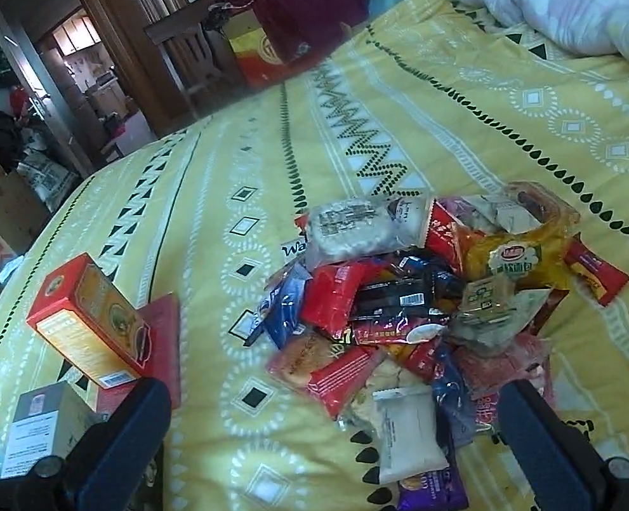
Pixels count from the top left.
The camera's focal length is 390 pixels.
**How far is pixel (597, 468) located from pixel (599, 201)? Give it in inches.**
around 16.1 in

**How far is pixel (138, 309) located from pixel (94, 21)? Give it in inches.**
around 77.3 in

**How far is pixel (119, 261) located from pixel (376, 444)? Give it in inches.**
around 22.8 in

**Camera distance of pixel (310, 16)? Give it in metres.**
around 1.346 m

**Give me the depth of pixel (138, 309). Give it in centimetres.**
around 51.4 cm

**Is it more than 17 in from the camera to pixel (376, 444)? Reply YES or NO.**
NO

